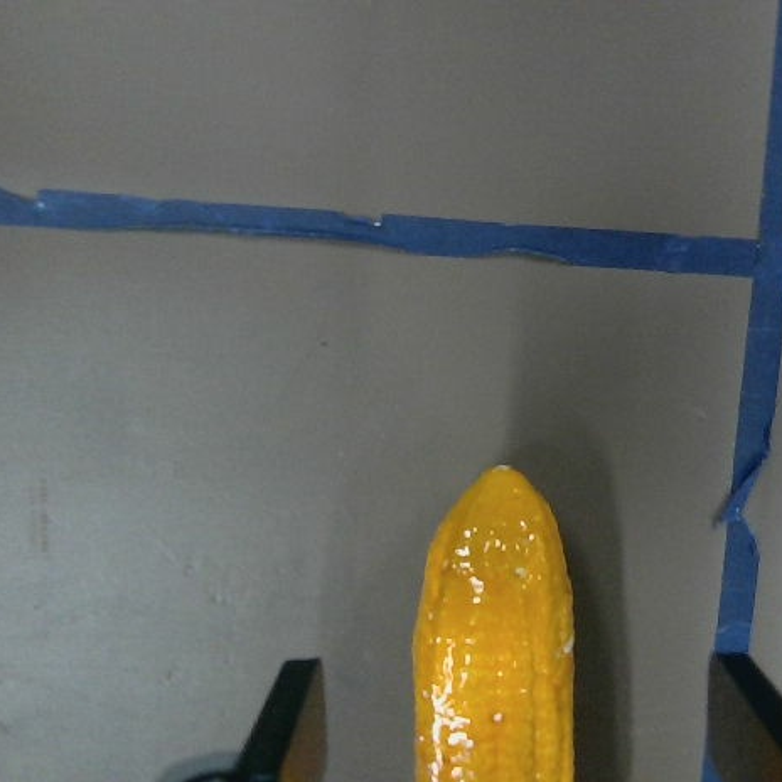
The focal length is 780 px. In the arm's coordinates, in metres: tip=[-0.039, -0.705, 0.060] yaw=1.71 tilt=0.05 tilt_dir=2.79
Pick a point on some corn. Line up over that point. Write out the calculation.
Corn: pixel (494, 636)
Going straight down, the gripper lands at: (504, 648)
Error right in the image ≈ -0.002 m
Error up in the image ≈ 0.003 m
Image right, in the arm's axes = (cos(yaw), sin(yaw)) = (cos(1.71), sin(1.71)) = (-0.139, 0.990)
Image up, in the arm's axes = (-sin(yaw), cos(yaw)) = (-0.990, -0.139)
Move = error right × image right + error up × image up = -0.002 × (-0.139, 0.990) + 0.003 × (-0.990, -0.139) = (-0.003, -0.002) m
Goal = tip + move = (-0.039, -0.705) + (-0.003, -0.002) = (-0.042, -0.707) m
Length of the move = √((-0.003)² + (-0.002)²) = 0.004 m
Lined up before the move (within 0.02 m)? 0.004 < 0.02, so yes
